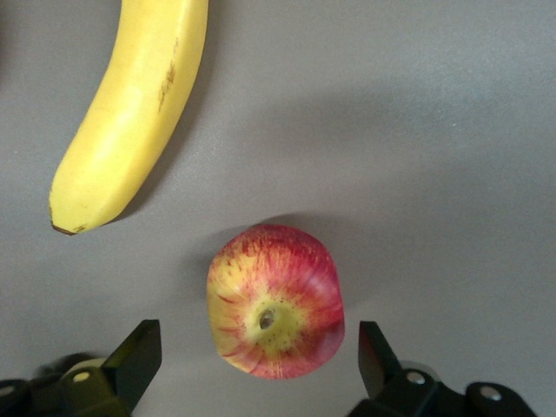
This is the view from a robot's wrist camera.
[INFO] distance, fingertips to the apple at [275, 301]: 3.0 cm.
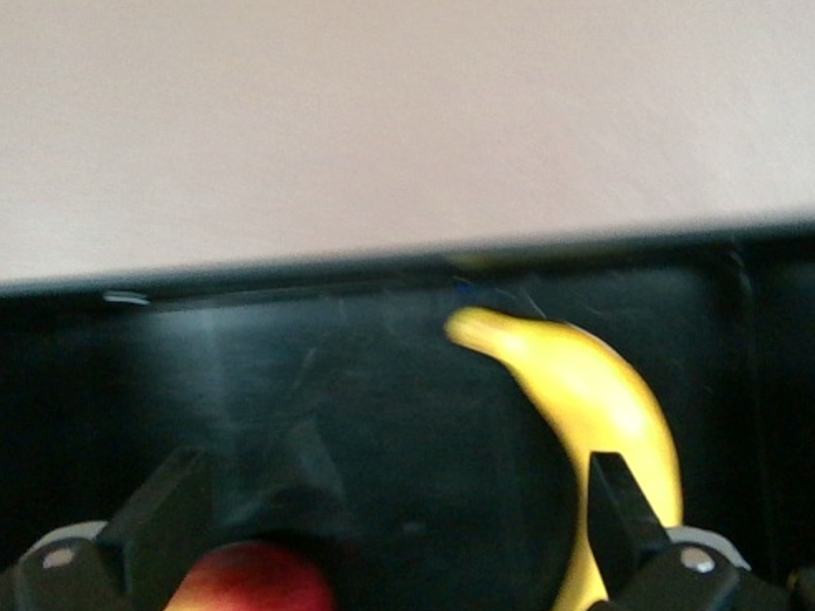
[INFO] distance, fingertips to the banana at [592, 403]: 10.8 cm.
